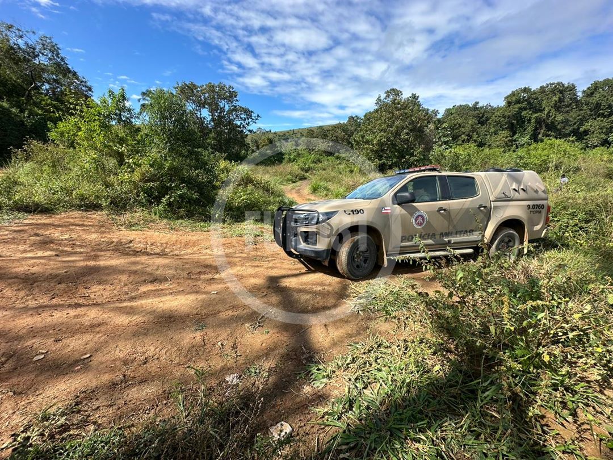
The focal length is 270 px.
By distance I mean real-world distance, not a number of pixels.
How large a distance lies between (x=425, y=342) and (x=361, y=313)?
0.86 metres

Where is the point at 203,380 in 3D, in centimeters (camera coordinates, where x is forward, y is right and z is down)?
(205, -79, 116)

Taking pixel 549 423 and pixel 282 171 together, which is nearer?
pixel 549 423

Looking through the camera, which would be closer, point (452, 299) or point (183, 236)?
point (452, 299)

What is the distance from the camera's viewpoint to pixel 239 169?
40.7ft

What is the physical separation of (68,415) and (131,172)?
826 centimetres

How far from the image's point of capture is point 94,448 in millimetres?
1498

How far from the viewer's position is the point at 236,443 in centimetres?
155

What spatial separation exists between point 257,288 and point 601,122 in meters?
54.1

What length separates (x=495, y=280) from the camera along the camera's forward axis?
2.36 meters

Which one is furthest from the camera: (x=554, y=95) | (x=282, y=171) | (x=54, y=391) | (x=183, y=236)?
(x=554, y=95)

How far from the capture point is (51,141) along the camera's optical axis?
553 inches

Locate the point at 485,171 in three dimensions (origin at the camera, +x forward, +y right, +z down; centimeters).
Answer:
(500, 336, -109)

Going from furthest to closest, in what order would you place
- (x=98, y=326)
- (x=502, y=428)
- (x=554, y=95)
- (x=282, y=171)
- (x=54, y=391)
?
(x=554, y=95) → (x=282, y=171) → (x=98, y=326) → (x=54, y=391) → (x=502, y=428)

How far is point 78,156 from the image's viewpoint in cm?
902

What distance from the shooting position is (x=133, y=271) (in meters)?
4.11

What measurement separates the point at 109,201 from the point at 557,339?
373 inches

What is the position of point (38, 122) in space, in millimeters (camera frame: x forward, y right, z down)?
(18547, -18632, -7488)

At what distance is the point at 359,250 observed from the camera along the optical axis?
404 cm

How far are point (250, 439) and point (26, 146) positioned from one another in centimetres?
1566

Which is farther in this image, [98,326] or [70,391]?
[98,326]

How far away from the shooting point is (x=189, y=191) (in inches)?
326

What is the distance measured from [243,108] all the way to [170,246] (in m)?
27.2
